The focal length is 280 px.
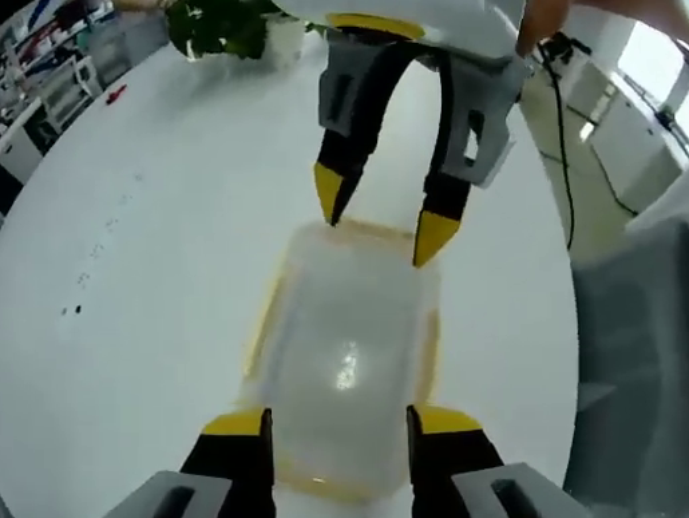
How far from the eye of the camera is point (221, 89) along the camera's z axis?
1.471 feet

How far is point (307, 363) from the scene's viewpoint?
8.93 inches

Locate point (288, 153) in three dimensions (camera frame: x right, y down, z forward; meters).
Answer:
(-0.072, -0.138, 0.346)

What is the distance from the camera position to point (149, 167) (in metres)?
0.342

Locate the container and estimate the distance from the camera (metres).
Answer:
(344, 355), 0.231 metres

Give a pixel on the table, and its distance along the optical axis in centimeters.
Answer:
(147, 221), 29.4 centimeters

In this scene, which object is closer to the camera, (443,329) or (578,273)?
(443,329)

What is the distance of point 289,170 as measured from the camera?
0.331 meters

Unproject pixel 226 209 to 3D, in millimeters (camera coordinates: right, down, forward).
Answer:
(-134, -58, 302)

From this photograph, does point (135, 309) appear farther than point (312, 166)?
No

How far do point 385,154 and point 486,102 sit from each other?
26.0 cm

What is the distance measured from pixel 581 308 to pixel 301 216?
36.5 centimetres

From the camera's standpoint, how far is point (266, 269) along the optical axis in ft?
0.876

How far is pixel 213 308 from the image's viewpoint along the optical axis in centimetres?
24.6

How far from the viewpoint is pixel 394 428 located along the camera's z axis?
0.662 feet

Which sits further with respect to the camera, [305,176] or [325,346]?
[305,176]

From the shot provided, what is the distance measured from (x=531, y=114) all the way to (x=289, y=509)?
113.33 inches

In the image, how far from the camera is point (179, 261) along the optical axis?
0.269 meters

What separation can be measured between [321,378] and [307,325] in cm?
4.8
